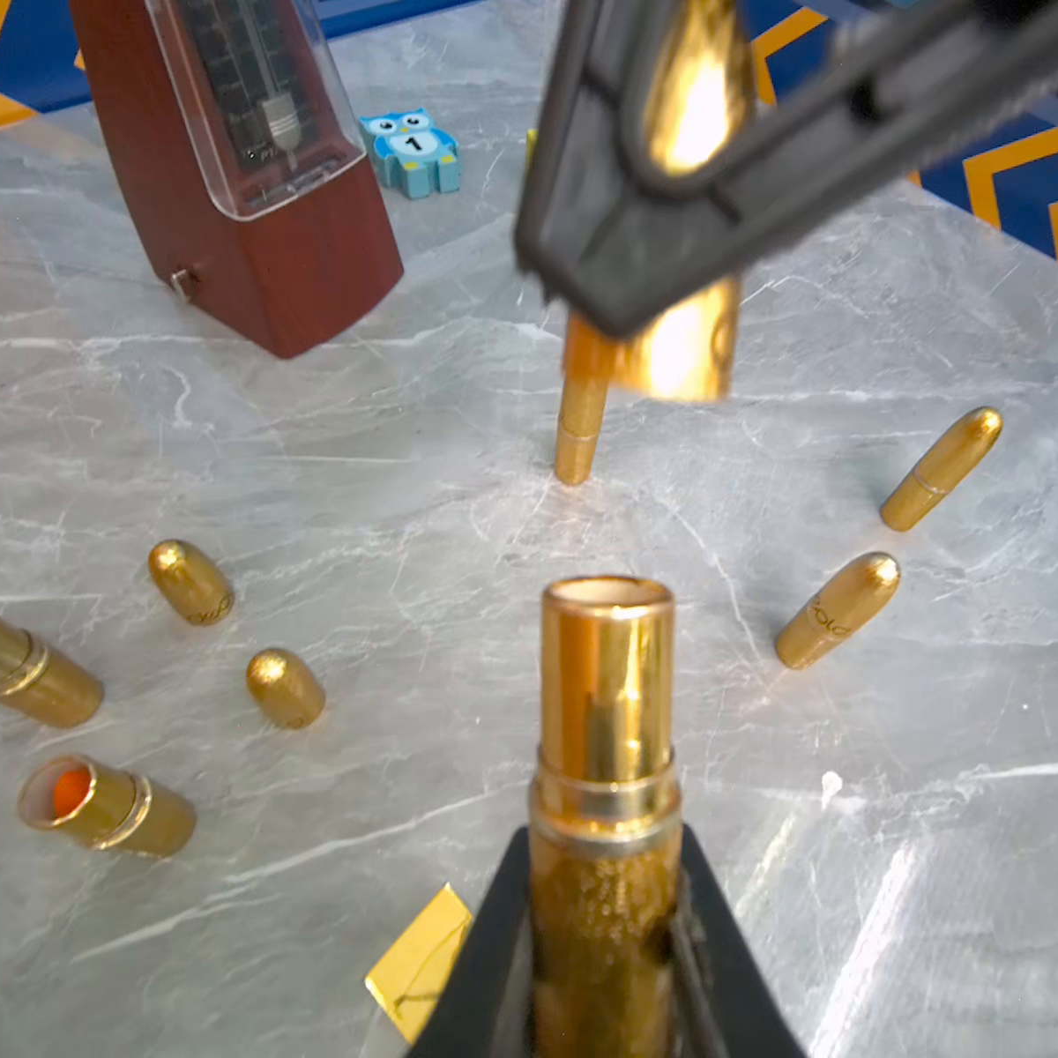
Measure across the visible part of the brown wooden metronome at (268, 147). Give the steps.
Physical span ≈ 11.3 cm
Opposite edges: (125, 198), (354, 117)
Apparent span = sqrt((354 - 125)^2 + (198 - 117)^2) = 243 px
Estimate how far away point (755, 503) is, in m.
0.303
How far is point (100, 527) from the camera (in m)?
0.243
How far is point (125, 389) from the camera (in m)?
0.280
